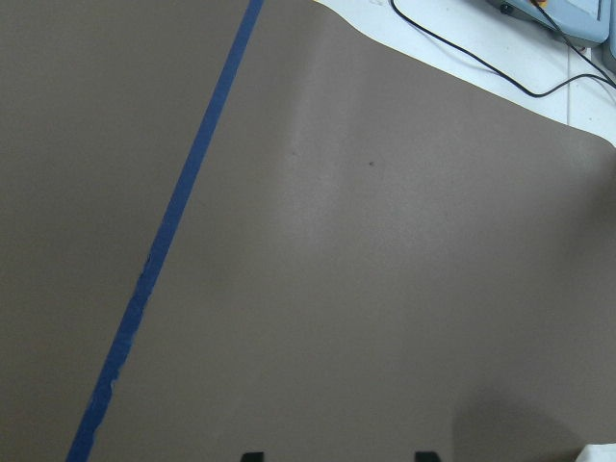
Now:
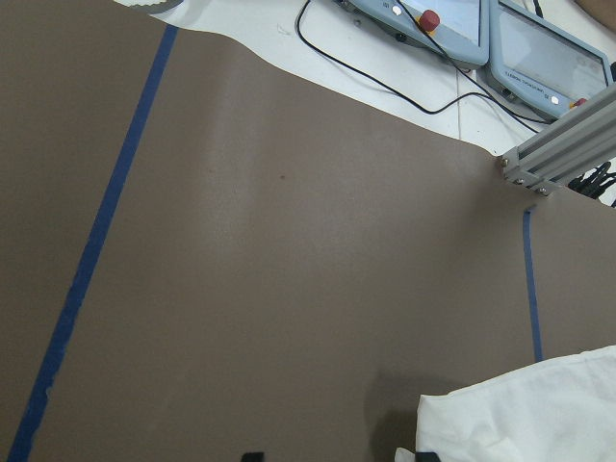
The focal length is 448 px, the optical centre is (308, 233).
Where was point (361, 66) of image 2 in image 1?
[459, 41]
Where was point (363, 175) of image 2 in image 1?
[462, 165]
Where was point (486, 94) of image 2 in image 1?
[603, 77]
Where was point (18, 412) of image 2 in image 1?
[82, 404]
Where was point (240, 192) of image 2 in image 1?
[323, 178]
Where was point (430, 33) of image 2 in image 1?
[542, 4]
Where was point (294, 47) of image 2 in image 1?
[385, 18]
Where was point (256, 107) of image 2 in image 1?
[346, 83]
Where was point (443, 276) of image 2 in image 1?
[550, 287]
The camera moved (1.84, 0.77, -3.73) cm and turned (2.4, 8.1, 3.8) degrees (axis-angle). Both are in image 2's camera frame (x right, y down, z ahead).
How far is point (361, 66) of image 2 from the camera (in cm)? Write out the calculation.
In image 1: (459, 41)
Lens distortion: small
Corrected for the turn = (459, 41) rotated by (-2.4, -8.1, -3.8) degrees = (378, 62)
Shift in x = 378 - 361 = 17 px
Pixels from centre = 378 - 308 = 70 px
Depth = (focal length × move right - pixels from centre × move ahead) / shift = (448 × 1.84 - 70 × (-3.73)) / 17 = (824.32 - (-261.1)) / 17 = 1085.42 / 17 = 63.8 cm
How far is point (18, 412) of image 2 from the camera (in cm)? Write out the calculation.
In image 1: (82, 404)
Lens distortion: small
Corrected for the turn = (82, 404) rotated by (-2.4, -8.1, -3.8) degrees = (5, 461)
Shift in y = 461 - 412 = 49 px
Pixels from centre = 461 - 233 = 228 px
Depth = (focal length × move down - pixels from centre × move ahead) / shift = (448 × 0.77 - 228 × (-3.73)) / 49 = (344.96 - (-850.44)) / 49 = 1195.4 / 49 = 24.4 cm
